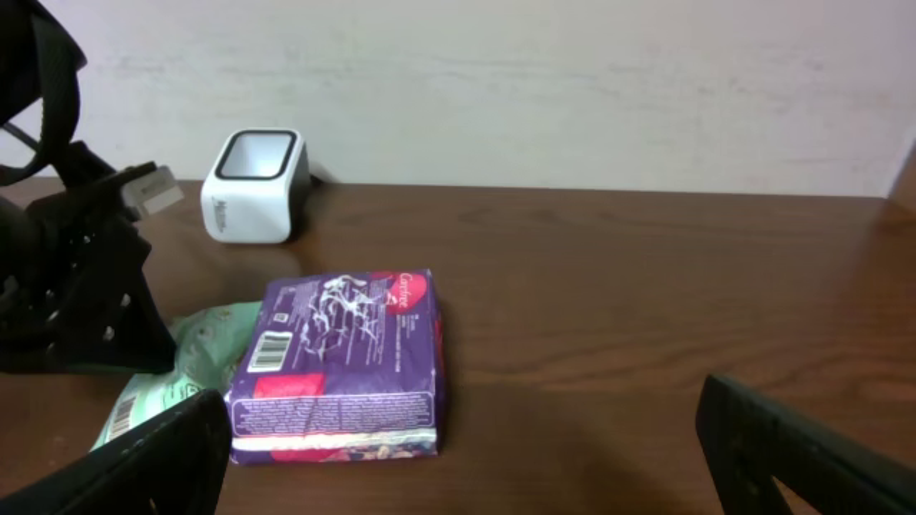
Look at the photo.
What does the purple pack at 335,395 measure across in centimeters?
11.2cm.
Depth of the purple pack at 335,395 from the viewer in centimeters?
24.2cm.
